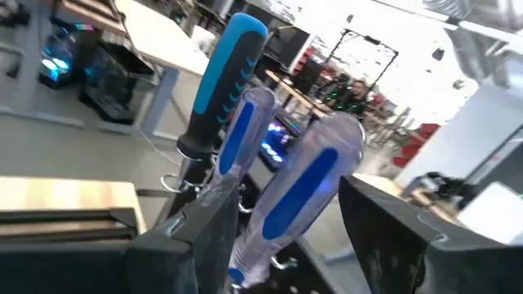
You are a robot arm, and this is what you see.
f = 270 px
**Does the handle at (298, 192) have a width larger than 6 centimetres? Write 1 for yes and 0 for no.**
0

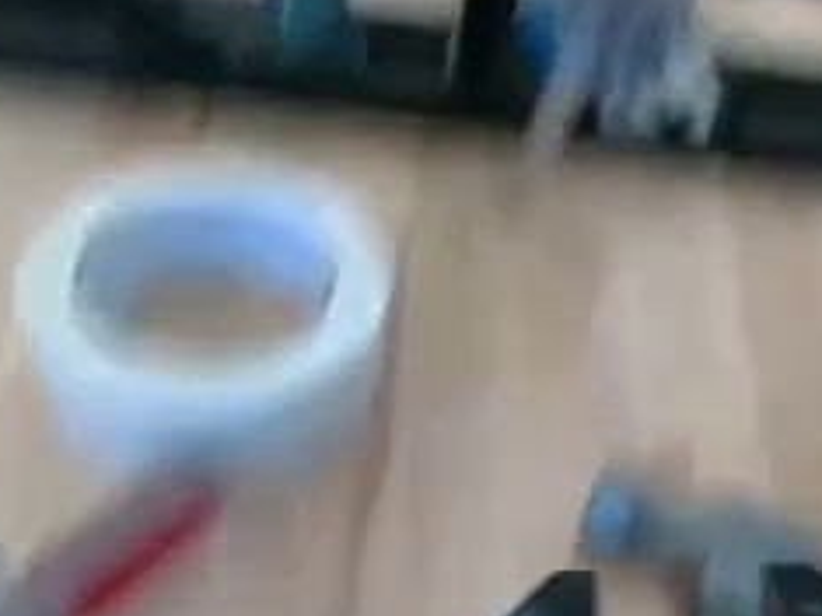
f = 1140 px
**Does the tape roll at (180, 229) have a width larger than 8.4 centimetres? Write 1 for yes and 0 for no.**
1

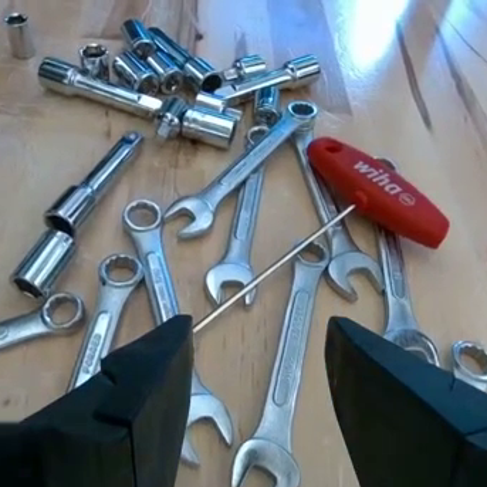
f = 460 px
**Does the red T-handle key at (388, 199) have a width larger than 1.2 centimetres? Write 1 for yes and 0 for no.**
1

